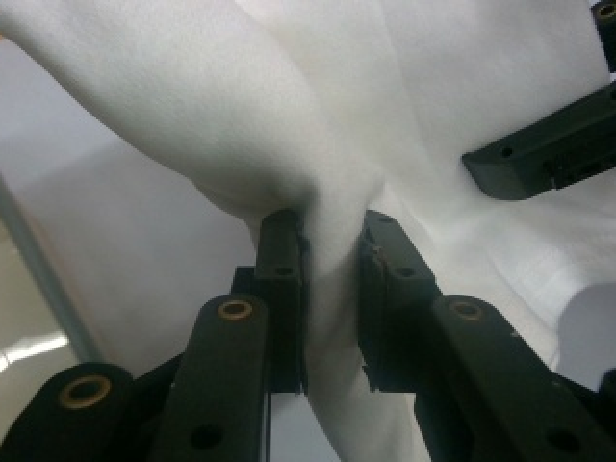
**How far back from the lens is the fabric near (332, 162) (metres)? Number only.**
0.089

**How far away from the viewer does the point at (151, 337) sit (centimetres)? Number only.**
22.7

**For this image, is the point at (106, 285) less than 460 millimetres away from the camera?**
Yes.

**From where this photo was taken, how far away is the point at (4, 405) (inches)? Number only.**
8.0

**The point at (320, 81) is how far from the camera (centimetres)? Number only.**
9.7

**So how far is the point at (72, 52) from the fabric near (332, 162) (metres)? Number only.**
0.057

